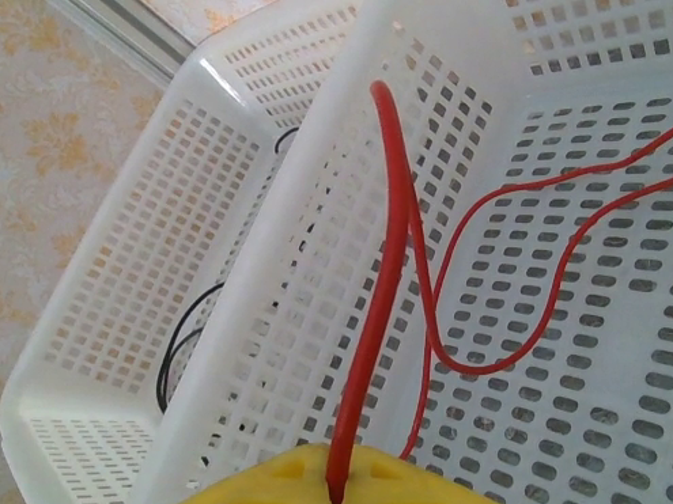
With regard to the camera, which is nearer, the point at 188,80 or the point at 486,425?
the point at 486,425

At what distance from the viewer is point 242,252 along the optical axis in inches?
9.46

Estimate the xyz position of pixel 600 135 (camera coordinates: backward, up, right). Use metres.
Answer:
(-0.264, 0.058, 0.132)

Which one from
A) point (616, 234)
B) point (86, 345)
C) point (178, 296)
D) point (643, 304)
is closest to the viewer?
point (643, 304)

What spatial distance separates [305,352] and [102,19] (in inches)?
14.29

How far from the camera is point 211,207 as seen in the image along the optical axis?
1.573 feet

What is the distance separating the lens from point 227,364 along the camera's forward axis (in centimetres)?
22.6

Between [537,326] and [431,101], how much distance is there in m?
0.13

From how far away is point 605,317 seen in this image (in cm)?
22.1

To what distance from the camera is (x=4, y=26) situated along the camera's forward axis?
420mm

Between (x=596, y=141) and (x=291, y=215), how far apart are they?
0.511 ft

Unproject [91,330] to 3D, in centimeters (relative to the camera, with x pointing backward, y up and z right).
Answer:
(-43.0, -6.4, -19.9)

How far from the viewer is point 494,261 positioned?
0.27 meters

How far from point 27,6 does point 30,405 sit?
0.31m

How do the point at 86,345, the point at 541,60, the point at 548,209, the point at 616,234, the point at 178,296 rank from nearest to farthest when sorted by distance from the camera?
the point at 616,234, the point at 548,209, the point at 541,60, the point at 86,345, the point at 178,296

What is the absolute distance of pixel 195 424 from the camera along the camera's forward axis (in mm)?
219

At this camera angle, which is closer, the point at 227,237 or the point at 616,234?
the point at 616,234

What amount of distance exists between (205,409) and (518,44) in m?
0.25

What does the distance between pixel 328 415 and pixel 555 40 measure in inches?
8.83

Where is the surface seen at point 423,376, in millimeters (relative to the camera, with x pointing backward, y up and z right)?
(-262, -62, 43)

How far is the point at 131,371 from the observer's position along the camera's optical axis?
442 mm

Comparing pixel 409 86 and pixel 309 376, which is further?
pixel 409 86

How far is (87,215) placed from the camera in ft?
1.53
